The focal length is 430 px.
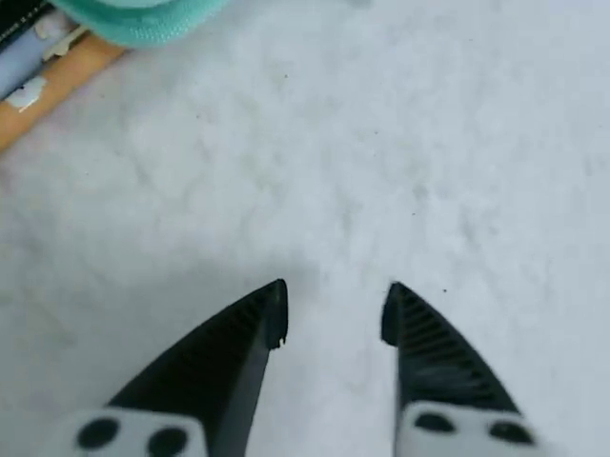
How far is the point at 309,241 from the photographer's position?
17.0cm

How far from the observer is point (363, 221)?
178mm

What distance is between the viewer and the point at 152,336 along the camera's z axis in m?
0.149

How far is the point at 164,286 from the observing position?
0.154 m

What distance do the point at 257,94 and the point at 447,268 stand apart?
109 millimetres

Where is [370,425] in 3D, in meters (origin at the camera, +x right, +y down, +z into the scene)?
(0.021, 0.072, 0.159)

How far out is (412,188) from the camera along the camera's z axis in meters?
0.187

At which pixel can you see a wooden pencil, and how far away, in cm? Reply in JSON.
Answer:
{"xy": [57, 80], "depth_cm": 14.9}

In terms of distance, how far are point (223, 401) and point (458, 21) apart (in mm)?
212

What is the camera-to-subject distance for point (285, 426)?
0.498 ft

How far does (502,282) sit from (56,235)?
0.578ft

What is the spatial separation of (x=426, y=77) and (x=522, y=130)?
0.176 feet

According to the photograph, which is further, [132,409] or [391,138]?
[391,138]

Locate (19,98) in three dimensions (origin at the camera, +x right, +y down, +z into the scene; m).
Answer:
(-0.098, -0.044, 0.143)

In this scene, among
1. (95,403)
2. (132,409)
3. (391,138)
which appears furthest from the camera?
(391,138)

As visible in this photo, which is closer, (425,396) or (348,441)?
(425,396)

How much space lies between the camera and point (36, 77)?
0.480ft

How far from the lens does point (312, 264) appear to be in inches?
6.62
